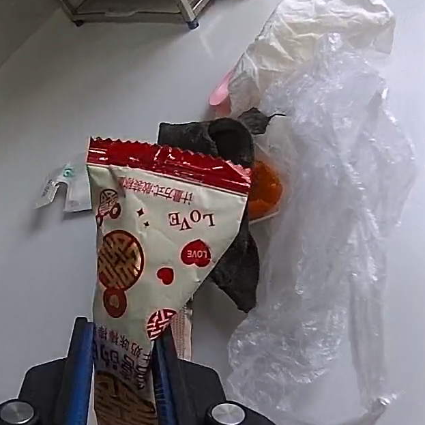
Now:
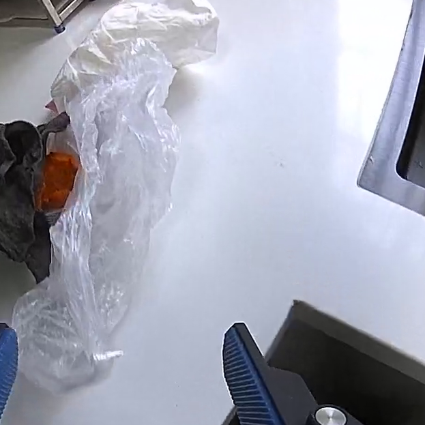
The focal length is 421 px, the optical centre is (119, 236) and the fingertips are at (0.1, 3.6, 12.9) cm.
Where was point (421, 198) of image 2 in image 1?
out of view
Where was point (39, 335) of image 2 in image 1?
[261, 373]
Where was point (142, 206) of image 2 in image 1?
[376, 220]
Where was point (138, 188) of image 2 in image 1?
[372, 200]
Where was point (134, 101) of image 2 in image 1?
[355, 102]
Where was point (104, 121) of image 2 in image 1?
[321, 124]
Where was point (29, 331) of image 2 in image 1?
[249, 368]
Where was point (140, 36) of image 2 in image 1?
[322, 31]
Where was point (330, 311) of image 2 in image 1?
out of view
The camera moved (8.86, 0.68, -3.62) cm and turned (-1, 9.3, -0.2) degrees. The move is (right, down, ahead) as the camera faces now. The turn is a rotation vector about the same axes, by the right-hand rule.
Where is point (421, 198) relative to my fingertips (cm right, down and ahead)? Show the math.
Same point in image 1: out of view, so can't triangulate
Depth by eye ≈ 23.9 cm
Right of the camera ≈ 21.3 cm
Down from the camera ≈ -2.7 cm
Offset = (right, down, depth) - fingertips = (21.3, -2.7, 23.9) - (0.1, 3.6, 12.9) = (21.2, -6.3, 11.0) cm
Between the fingers? no
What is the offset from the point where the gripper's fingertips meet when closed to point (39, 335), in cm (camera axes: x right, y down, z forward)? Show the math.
Same point in image 1: (261, 373)
Lens distortion: too large to triangulate
Depth by eye ≈ 25.0 cm
Right of the camera ≈ -4.9 cm
Down from the camera ≈ 6.0 cm
Offset = (right, down, depth) - fingertips = (-4.9, 6.0, 25.0) - (0.1, 3.6, 12.9) = (-5.0, 2.4, 12.1) cm
Between the fingers? no
